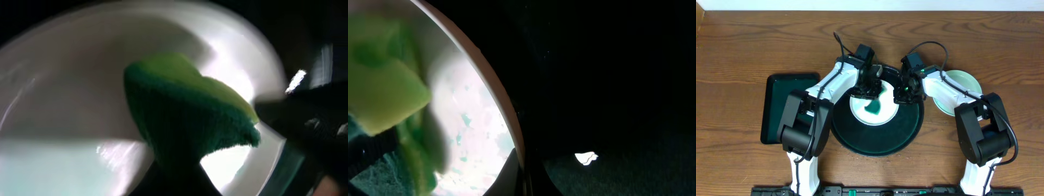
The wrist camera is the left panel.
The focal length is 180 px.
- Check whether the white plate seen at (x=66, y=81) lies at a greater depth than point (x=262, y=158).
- No
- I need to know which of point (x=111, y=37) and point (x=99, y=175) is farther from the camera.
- Point (x=99, y=175)
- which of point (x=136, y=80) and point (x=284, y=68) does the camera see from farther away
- Point (x=284, y=68)
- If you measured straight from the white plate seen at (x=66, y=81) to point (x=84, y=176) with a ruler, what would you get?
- Roughly 0.06 m
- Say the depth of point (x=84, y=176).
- Roughly 0.10 m
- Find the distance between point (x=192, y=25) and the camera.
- Roughly 0.09 m
